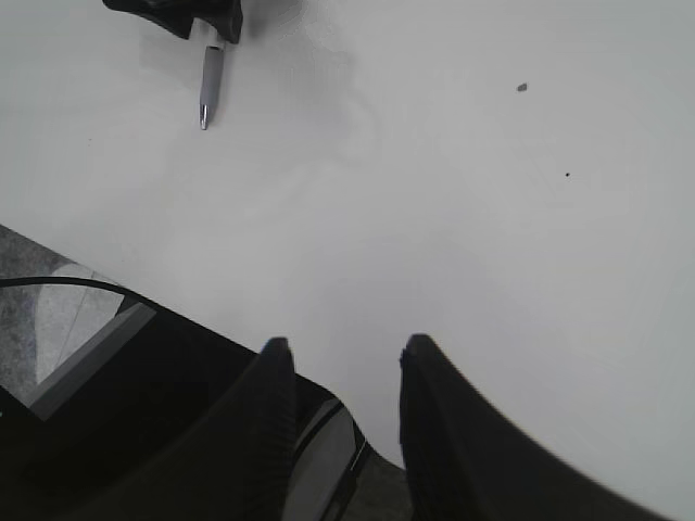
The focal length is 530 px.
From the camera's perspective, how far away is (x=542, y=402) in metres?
0.347

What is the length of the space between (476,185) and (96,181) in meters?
0.268

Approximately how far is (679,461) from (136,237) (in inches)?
15.29

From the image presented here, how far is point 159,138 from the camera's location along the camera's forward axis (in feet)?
1.245

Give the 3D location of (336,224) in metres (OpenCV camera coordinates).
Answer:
(-0.009, -0.011, 0.365)

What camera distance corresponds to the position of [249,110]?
1.222ft

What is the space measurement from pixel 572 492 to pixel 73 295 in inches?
48.95

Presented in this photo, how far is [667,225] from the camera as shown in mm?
340

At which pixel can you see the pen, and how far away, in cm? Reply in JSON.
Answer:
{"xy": [209, 88], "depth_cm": 36.6}

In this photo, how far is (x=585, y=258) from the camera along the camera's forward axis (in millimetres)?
345

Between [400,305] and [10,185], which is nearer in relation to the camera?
[400,305]

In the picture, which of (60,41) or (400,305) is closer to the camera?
(400,305)

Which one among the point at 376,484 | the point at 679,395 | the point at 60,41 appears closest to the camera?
the point at 679,395

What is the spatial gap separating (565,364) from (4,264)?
3.832 feet

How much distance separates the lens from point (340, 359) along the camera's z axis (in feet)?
1.191

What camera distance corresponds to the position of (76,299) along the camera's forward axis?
1.140 m

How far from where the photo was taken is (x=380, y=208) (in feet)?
1.185

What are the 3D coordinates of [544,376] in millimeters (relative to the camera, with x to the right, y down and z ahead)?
(126, 88, 347)
